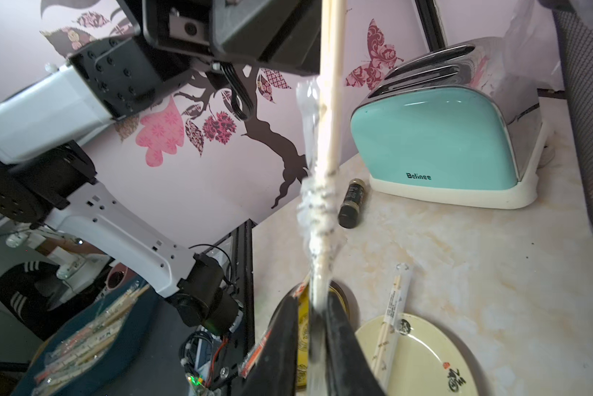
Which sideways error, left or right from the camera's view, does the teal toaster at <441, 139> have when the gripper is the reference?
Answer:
right
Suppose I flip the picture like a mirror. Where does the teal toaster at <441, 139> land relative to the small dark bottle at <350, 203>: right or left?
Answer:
left
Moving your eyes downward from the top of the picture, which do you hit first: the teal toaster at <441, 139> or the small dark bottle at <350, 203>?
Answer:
the teal toaster
